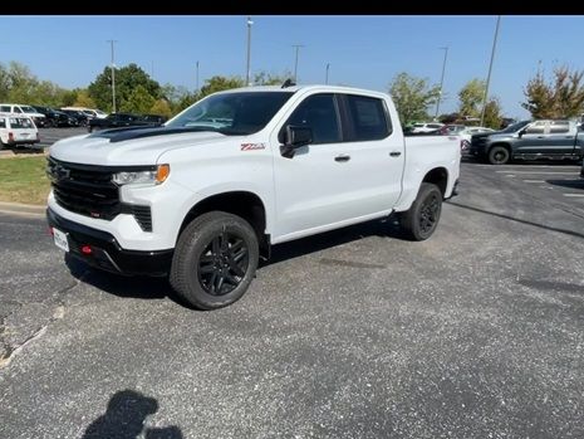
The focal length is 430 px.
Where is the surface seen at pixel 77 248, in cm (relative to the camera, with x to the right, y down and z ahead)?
(-174, 23, 328)

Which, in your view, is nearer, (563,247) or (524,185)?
(563,247)

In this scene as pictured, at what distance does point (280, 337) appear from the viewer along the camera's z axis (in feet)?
10.7

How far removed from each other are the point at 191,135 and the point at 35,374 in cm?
214

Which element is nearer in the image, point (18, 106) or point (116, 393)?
point (116, 393)

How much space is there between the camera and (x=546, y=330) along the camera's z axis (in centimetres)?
369

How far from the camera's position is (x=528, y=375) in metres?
2.99

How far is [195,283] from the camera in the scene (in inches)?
133

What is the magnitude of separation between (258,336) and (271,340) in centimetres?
12

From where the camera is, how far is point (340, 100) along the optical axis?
184 inches

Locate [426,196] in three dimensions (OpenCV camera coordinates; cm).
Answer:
(181, -30, 602)

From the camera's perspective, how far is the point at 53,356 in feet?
9.17

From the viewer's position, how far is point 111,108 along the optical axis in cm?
6238

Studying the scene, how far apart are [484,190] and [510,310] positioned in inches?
327

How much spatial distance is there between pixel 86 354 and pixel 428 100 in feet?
171

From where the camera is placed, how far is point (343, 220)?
4.75 m

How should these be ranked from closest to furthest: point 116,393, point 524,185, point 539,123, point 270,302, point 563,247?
1. point 116,393
2. point 270,302
3. point 563,247
4. point 524,185
5. point 539,123

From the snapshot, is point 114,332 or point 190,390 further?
point 114,332

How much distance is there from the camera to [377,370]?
2907mm

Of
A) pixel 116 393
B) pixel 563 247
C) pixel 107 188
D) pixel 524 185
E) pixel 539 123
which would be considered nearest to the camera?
pixel 116 393

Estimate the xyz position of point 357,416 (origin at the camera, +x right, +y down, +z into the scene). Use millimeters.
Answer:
(368, 1125, 2414)

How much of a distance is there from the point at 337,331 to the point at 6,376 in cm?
237

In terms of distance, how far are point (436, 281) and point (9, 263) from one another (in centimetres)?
470
